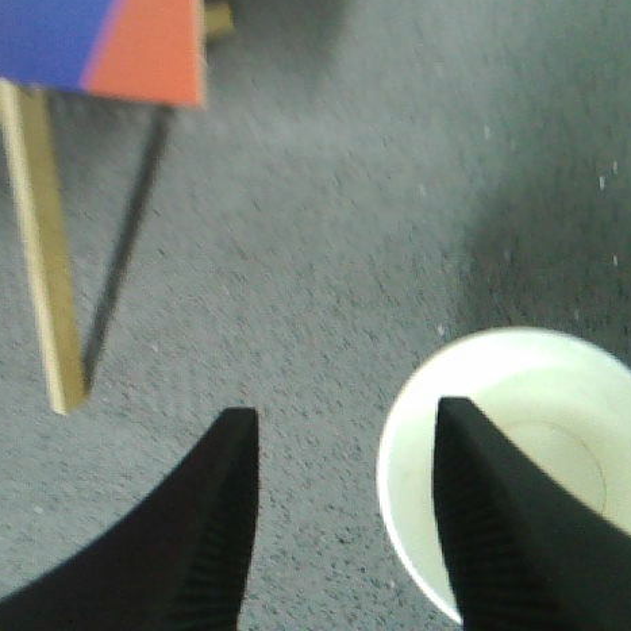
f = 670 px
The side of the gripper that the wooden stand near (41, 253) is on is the left.
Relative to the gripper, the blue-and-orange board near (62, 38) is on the left.
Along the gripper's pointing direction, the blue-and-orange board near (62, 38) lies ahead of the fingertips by 193 mm.
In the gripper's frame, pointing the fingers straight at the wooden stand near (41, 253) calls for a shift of 147 mm to the left and 40 mm down.
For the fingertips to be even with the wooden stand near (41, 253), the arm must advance 218 mm.
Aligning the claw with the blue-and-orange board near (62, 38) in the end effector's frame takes 111 mm to the left and 62 mm up.
